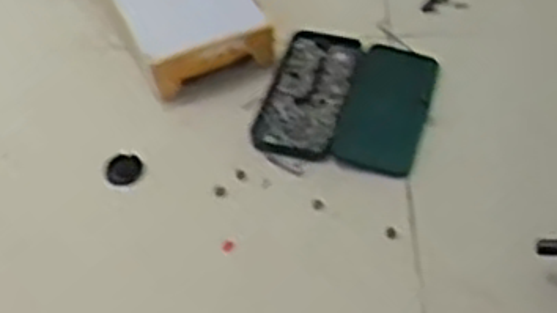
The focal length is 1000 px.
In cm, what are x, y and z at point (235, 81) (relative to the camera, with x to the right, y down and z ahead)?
(-6.7, -11.7, 156.2)

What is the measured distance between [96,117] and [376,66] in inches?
17.22

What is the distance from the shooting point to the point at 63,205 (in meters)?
1.434

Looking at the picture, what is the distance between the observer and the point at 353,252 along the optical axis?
1.342 m

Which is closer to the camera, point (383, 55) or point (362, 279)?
point (362, 279)

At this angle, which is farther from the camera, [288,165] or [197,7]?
[197,7]

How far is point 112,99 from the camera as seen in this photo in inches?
61.24

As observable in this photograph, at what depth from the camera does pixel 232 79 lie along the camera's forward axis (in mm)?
1567

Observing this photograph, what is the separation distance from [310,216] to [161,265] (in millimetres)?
212

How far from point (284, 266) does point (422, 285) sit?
185mm

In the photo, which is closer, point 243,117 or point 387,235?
point 387,235

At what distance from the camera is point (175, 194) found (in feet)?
4.736

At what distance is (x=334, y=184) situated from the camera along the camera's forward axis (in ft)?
4.661

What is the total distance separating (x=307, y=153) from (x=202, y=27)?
34.8 centimetres

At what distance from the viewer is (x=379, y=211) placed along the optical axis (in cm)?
138.6

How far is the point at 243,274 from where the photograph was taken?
4.428ft

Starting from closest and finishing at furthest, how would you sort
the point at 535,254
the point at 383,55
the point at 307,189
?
1. the point at 535,254
2. the point at 307,189
3. the point at 383,55

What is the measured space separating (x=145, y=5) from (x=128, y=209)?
0.432 meters

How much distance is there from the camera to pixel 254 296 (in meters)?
1.324

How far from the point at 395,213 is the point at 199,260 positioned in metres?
0.274

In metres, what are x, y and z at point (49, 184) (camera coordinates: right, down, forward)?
(-0.325, 0.039, 1.461)

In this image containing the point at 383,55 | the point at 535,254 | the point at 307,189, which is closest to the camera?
the point at 535,254

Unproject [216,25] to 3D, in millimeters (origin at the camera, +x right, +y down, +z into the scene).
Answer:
(-102, -216, 1660)
